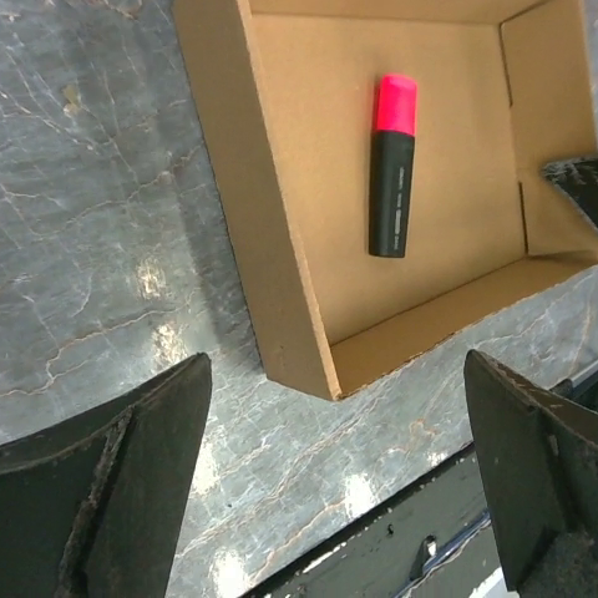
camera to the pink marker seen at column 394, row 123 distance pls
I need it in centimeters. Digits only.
27.9
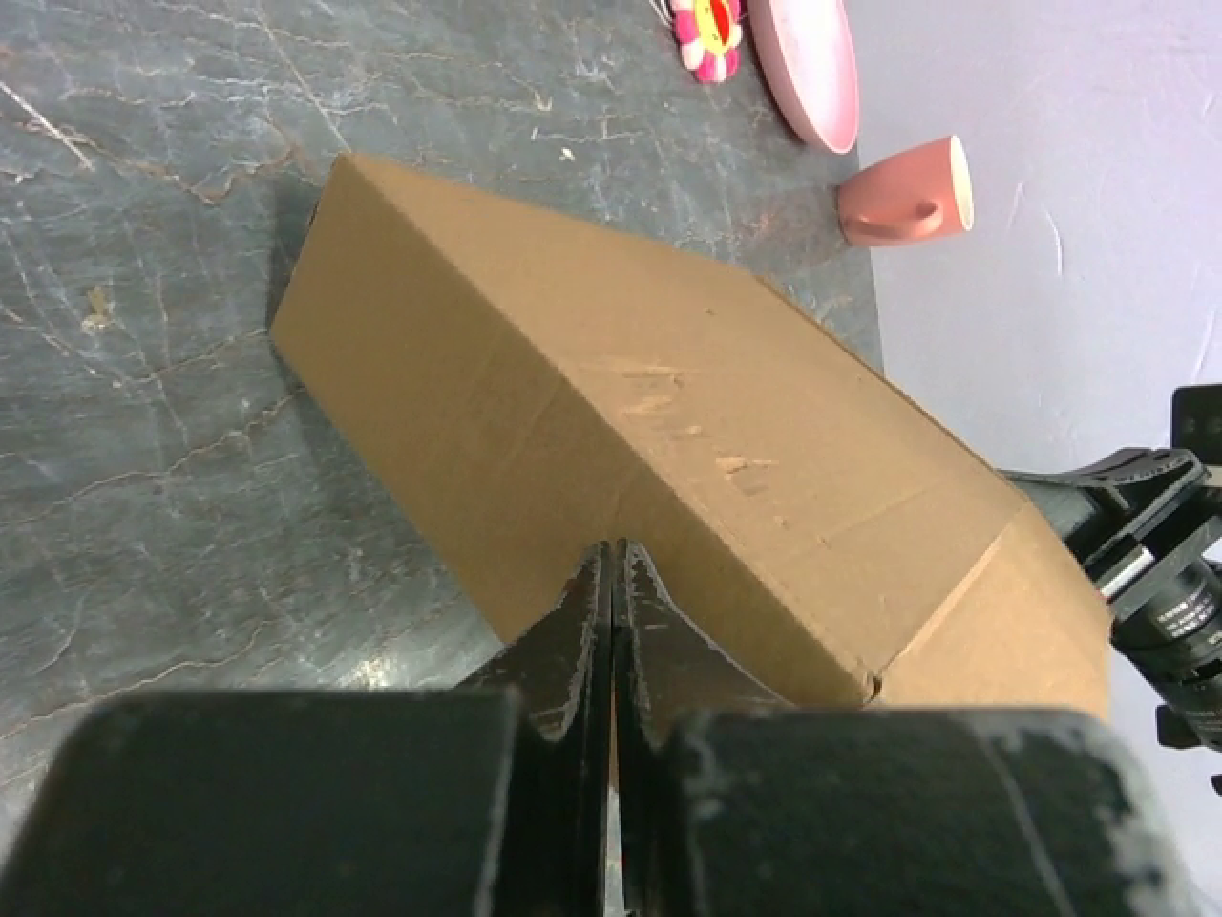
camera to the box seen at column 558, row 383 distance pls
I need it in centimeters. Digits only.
16.0
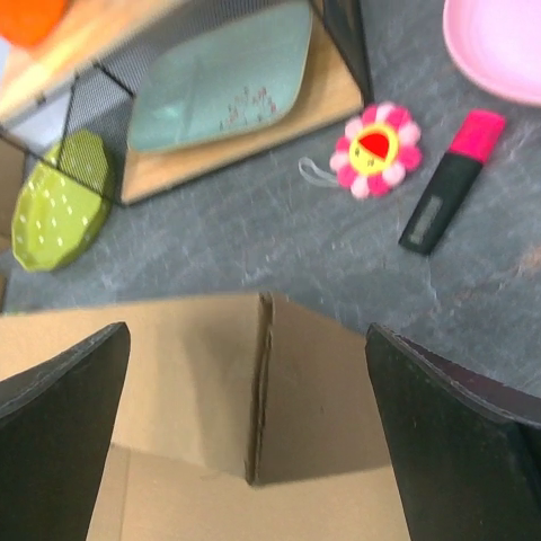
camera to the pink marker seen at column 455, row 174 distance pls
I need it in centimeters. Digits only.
29.3
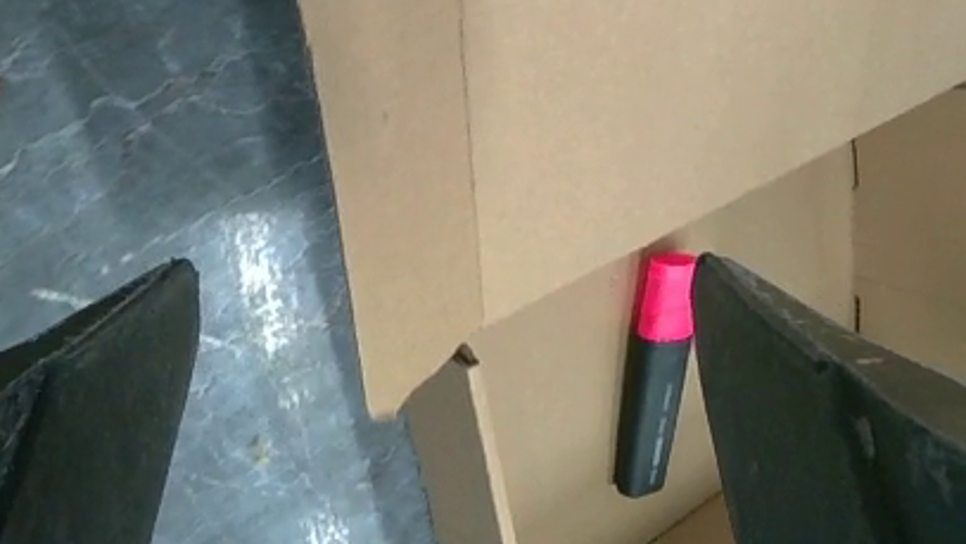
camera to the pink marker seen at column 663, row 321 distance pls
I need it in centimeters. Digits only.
37.1
